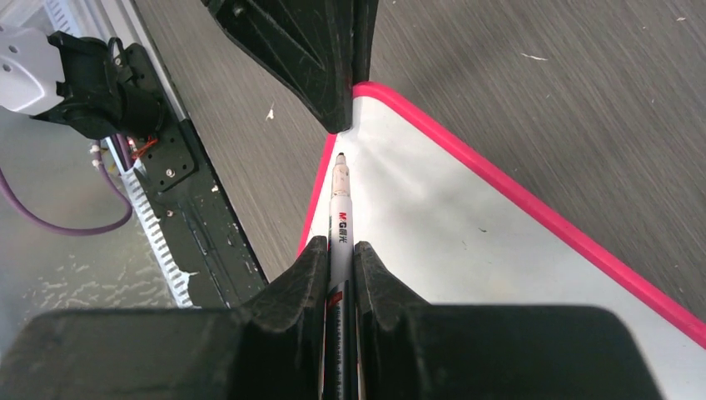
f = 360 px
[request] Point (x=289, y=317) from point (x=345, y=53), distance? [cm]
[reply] 12.5 cm
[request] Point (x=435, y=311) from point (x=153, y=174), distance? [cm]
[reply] 51.4 cm
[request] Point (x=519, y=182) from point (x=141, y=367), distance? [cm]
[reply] 38.5 cm
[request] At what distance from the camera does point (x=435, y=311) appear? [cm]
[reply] 3.4 cm
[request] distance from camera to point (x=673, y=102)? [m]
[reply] 0.328 m
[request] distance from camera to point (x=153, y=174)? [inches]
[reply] 18.6 in
